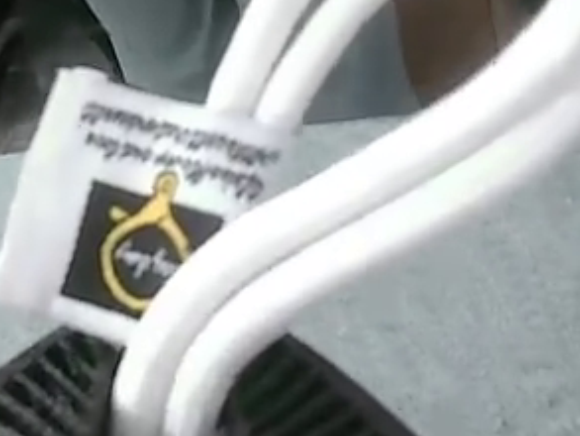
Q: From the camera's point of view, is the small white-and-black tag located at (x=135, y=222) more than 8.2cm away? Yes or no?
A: yes
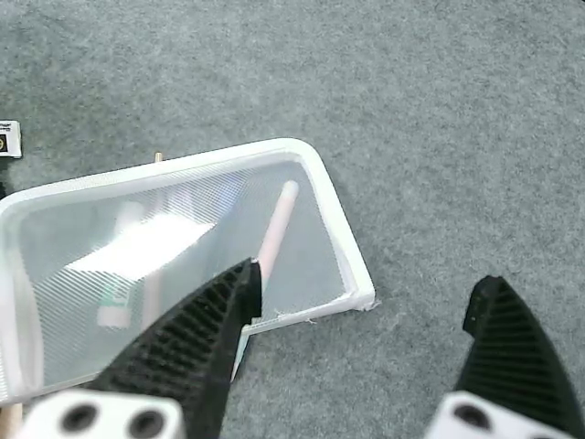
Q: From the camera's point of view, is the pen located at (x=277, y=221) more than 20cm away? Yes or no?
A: yes
